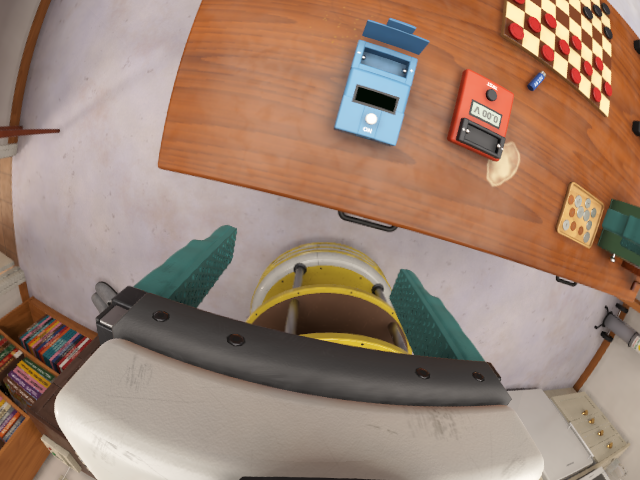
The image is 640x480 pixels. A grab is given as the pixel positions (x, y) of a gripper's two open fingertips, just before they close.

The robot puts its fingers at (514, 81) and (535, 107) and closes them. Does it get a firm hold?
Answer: No

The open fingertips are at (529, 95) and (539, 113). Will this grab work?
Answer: No

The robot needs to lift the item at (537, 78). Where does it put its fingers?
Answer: [[528, 72], [540, 89]]

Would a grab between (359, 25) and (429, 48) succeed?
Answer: Yes

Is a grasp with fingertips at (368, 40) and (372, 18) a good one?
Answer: Yes

